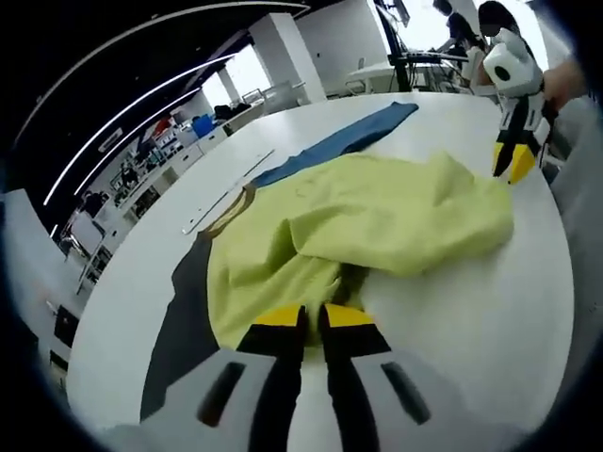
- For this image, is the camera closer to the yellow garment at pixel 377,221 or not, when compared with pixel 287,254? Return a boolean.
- true
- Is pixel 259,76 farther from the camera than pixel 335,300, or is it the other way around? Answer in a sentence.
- That would be pixel 259,76.
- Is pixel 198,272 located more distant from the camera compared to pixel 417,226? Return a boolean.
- true
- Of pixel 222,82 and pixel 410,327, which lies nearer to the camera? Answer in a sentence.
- The nearer one is pixel 410,327.
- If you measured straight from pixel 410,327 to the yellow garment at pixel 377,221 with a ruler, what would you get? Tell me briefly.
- About 85 mm apart.
